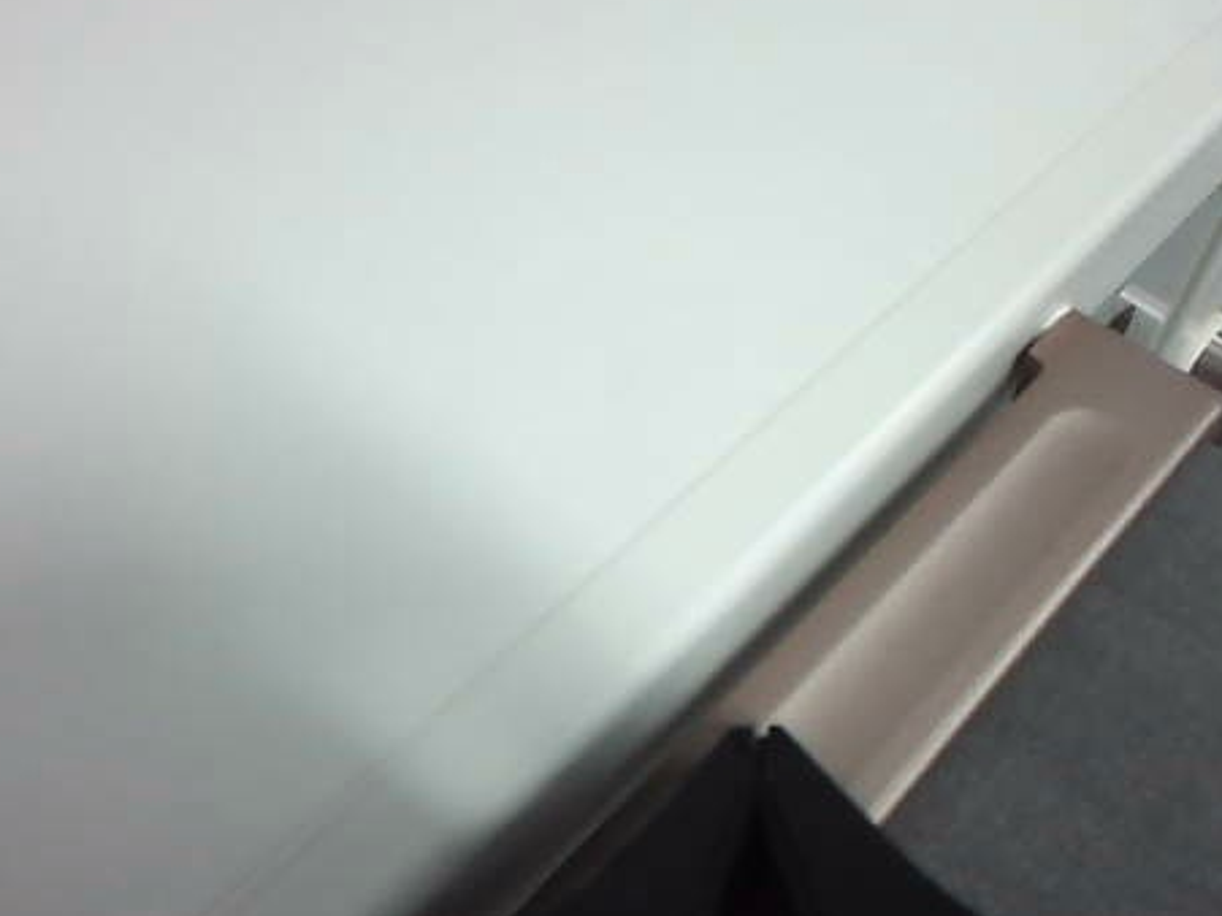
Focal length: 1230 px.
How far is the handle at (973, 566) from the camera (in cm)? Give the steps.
Actual size ≈ 2.3 cm
Endpoints: (905, 508), (1042, 624)
Size in pixels = √((1042 − 905)² + (624 − 508)²) = 180 px
Distance from the camera = focal length × actual size ÷ size in pixels = 1230 × 2.3 ÷ 180 = 15.7 cm
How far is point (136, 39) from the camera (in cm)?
18.1
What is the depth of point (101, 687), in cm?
12.9
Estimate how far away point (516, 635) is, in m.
0.134
